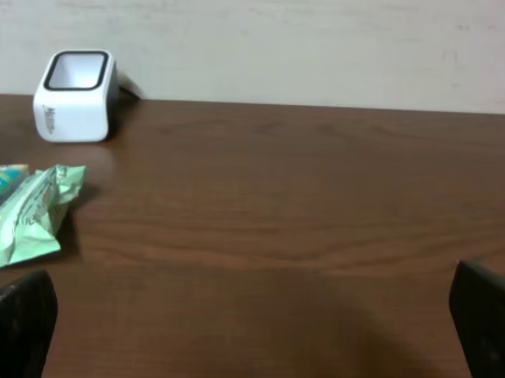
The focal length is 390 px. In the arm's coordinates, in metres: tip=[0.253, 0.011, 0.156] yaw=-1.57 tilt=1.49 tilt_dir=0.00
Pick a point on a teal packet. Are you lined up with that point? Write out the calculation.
Teal packet: at (17, 236)
Where the gripper would land if it went straight down: below the image
Error right in the image ≈ -0.177 m
Error up in the image ≈ 0.164 m
Image right, in the arm's axes = (cos(yaw), sin(yaw)) = (cos(-1.57), sin(-1.57)) = (0.001, -1.000)
Image up, in the arm's axes = (-sin(yaw), cos(yaw)) = (1.000, 0.001)
Move = error right × image right + error up × image up = -0.177 × (0.001, -1.000) + 0.164 × (1.000, 0.001) = (0.164, 0.177) m
Target = tip + move = (0.253, 0.011) + (0.164, 0.177) = (0.417, 0.188) m
Distance to move = √(0.164² + 0.177²) = 0.241 m
Lined up (within 0.02 m)? 0.241 ≥ 0.02, so no
